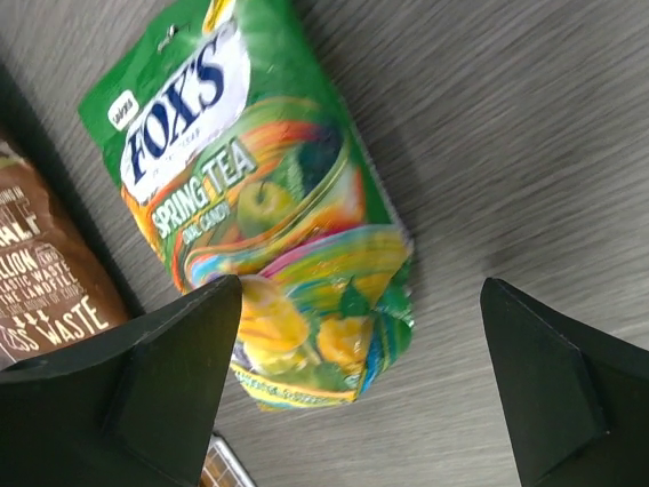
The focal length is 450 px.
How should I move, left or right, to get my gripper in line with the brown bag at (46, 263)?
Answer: Left.
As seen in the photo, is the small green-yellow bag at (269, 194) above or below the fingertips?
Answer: Above.
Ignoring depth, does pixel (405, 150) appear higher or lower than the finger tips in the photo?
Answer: Higher.
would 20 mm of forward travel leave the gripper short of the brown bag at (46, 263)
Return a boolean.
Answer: True
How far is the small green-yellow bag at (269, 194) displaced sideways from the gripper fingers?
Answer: Left by 26 mm.
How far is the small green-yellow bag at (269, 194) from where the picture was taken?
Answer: Approx. 130 mm.
